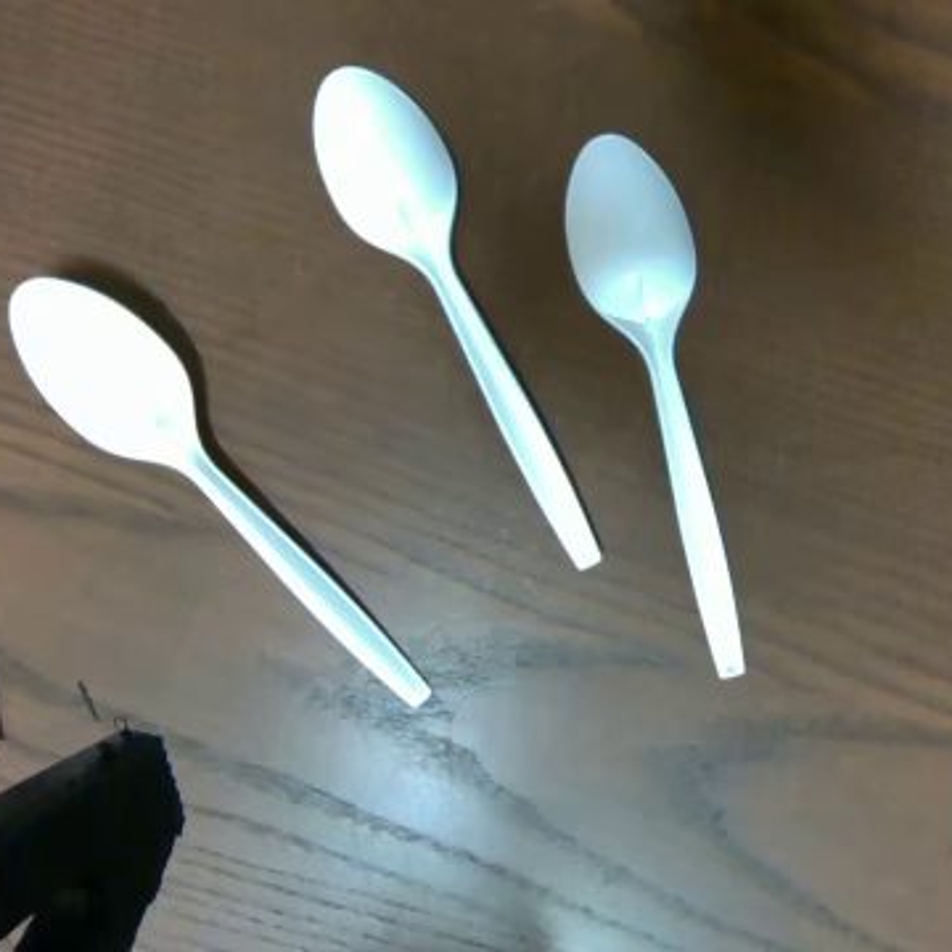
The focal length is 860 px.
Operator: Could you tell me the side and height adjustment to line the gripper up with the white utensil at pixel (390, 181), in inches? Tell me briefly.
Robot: Correction is 2.0 in left and 1.5 in up.
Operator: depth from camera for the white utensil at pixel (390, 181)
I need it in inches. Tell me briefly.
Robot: Depth: 10.1 in.
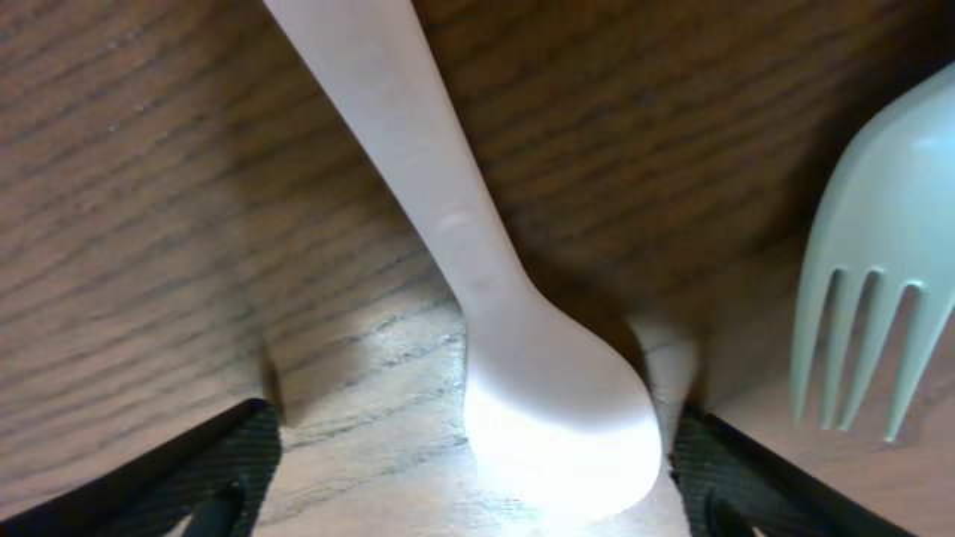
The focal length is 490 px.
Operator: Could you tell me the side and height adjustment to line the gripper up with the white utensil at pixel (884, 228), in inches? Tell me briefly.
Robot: Correction is 2.4 in right and 1.8 in up.
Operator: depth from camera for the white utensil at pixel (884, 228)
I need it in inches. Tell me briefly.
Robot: Depth: 2.8 in.
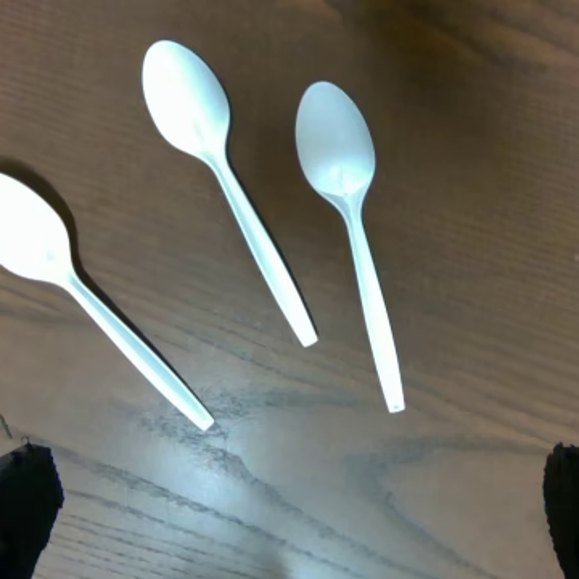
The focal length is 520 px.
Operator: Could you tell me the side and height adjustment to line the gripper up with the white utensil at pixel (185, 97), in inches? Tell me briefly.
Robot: Correction is 2.1 in left and 1.8 in up.
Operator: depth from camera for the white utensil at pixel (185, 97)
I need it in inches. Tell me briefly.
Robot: Depth: 10.1 in.
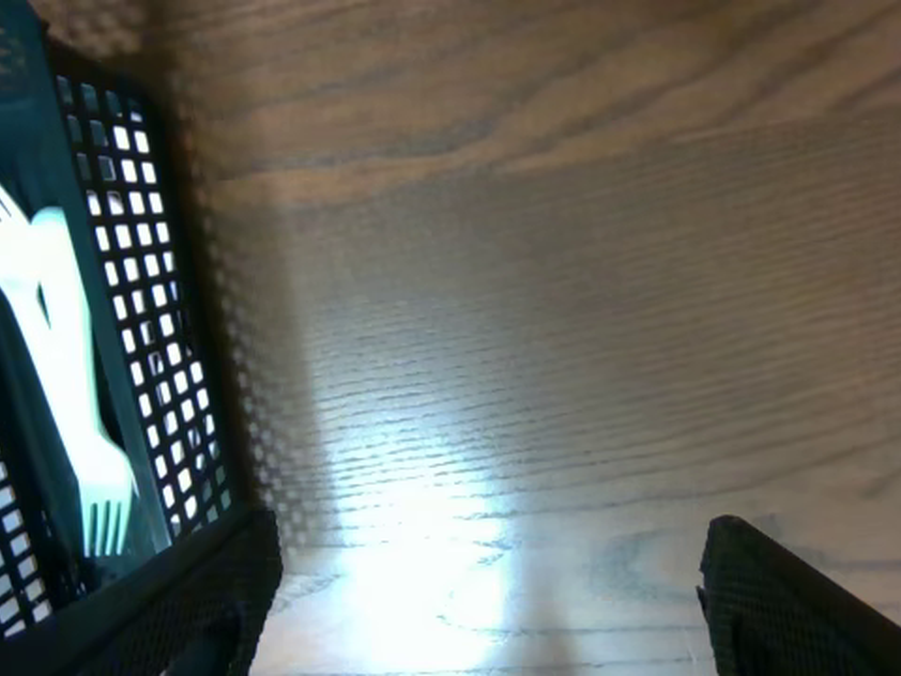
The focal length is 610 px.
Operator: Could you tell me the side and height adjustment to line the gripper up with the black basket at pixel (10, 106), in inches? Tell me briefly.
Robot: Correction is 8.2 in left and 2.1 in up.
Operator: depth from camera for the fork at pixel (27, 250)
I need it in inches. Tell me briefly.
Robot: Depth: 10.7 in.
